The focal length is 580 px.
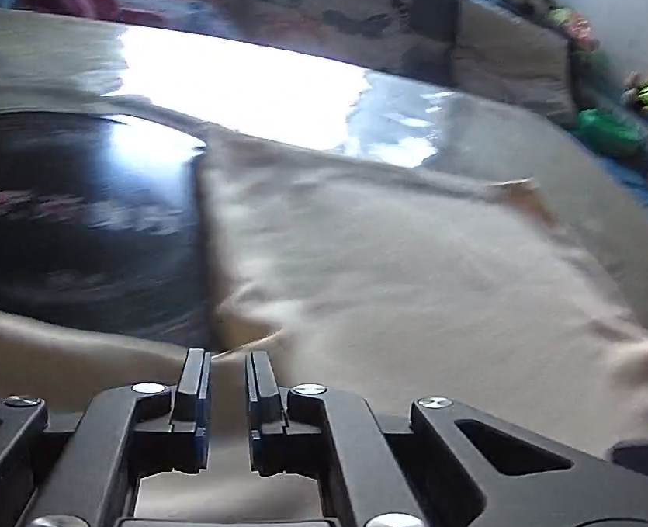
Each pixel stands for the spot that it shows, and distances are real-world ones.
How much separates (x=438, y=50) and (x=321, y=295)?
82.06 inches

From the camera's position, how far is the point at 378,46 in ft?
6.262

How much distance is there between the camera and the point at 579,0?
253.7cm

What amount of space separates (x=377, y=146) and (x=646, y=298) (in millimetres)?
259

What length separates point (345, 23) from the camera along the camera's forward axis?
183.4cm

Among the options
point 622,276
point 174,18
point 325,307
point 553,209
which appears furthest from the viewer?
point 174,18

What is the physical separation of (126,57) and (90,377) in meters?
0.353

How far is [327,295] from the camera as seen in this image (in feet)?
0.921

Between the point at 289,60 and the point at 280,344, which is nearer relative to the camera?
the point at 280,344

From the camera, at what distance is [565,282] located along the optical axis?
37.4cm

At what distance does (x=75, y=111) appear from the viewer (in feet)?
1.144

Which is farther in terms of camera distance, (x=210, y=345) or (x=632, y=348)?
(x=632, y=348)

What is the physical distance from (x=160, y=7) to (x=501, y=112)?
3.709 feet

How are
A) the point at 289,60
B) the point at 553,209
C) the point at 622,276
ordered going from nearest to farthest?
the point at 622,276 → the point at 553,209 → the point at 289,60

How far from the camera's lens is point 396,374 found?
0.252 metres

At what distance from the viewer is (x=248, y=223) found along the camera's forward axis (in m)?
0.306

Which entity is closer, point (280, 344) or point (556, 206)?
point (280, 344)

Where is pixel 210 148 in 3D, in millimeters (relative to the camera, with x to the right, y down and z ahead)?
(-70, -72, 350)

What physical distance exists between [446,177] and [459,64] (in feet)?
6.073

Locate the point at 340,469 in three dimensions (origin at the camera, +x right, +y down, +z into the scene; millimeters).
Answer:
(3, 31, 84)

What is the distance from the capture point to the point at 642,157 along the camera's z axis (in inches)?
79.26

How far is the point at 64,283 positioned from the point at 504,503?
212 mm

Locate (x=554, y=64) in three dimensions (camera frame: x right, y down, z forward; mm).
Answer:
(1003, -810, 2193)
